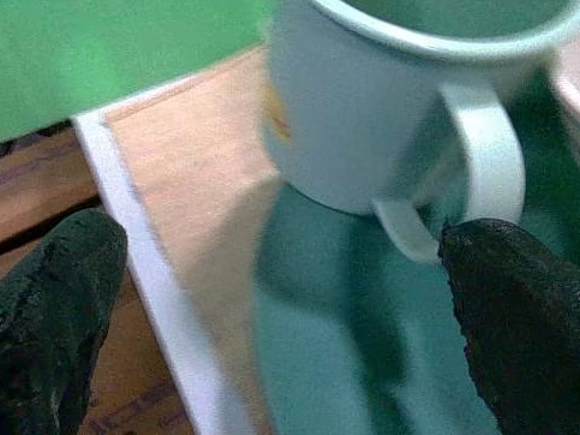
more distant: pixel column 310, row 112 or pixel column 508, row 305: pixel column 310, row 112
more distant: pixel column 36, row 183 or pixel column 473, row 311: pixel column 36, row 183
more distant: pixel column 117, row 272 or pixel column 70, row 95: pixel column 70, row 95
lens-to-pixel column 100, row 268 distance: 8.4 centimeters
